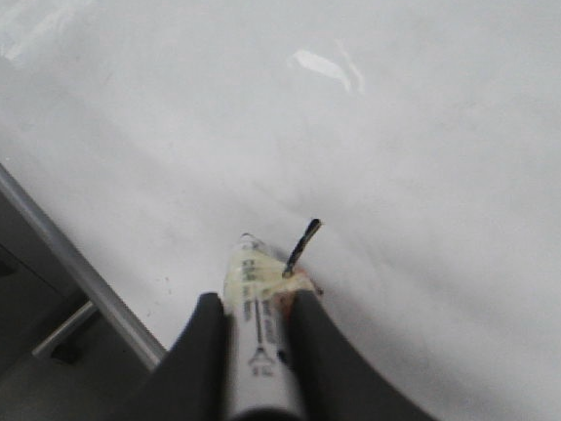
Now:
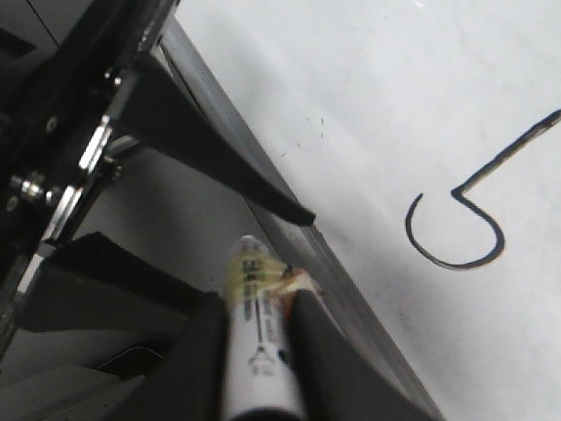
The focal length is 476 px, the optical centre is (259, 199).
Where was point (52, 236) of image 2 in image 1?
moved
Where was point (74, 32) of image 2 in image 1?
moved
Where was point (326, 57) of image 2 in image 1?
[152, 226]
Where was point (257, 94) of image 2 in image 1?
[115, 265]
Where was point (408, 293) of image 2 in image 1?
hidden
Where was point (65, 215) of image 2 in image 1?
moved
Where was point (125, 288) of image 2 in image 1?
moved
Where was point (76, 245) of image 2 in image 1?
moved
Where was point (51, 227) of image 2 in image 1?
moved
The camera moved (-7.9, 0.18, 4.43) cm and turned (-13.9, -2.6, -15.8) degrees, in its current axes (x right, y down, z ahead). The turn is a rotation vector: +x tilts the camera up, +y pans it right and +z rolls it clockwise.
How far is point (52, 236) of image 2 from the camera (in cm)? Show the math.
Match in image 1: it moved, so can't triangulate
Depth ≈ 14.6 cm
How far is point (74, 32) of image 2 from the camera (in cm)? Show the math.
Match in image 1: it moved, so can't triangulate
Depth ≈ 13.3 cm
